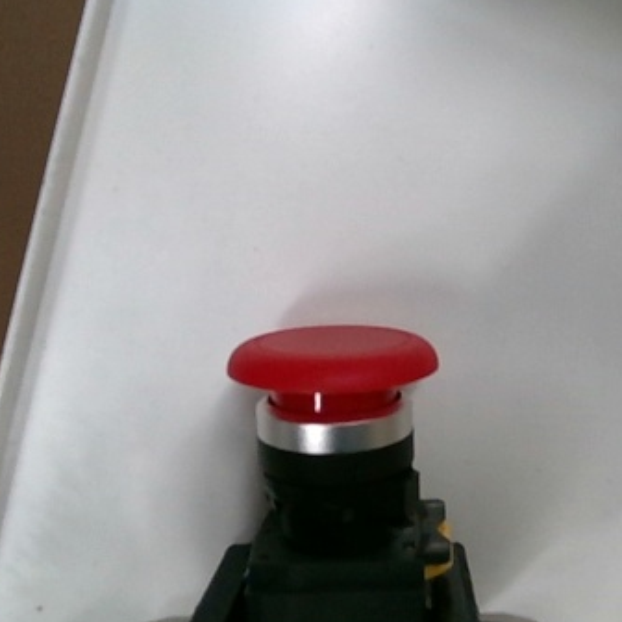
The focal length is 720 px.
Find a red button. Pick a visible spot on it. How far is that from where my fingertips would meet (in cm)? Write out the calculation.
Where the fingertips would meet: pixel (343, 582), depth ≈ 16.4 cm
Red button: pixel (323, 373), depth ≈ 12.9 cm
Ahead = object depth − fingertip depth = 12.9 − 16.4 = -3.5 cm
Right of the fingertips ≈ -0.1 cm
Down from the fingertips ≈ -5.0 cm
Distance = √(ahead² + right² + down²) = √((-3.5)² + (-0.1)² + (-5.0)²) = 6.1 cm
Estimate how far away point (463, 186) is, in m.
0.16
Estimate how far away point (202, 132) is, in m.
0.15
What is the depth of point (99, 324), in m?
0.16
